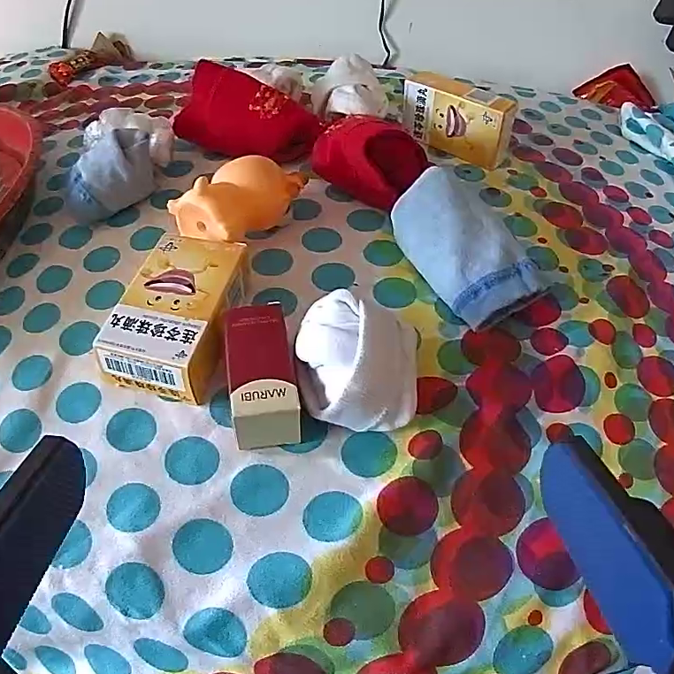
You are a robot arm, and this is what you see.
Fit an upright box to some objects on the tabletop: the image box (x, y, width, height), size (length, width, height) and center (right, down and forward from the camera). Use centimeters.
- white sock: [295, 289, 123, 143]; [4.9, 4.5, 4.6]; [0.8, 1.6, 23.6] cm
- dark red small box: [224, 304, 78, 146]; [6.0, 2.8, 2.8]; [-3.4, 2.0, 24.2] cm
- yellow medicine box: [94, 234, 153, 170]; [8.4, 5.4, 3.0]; [-7.7, -0.7, 26.3] cm

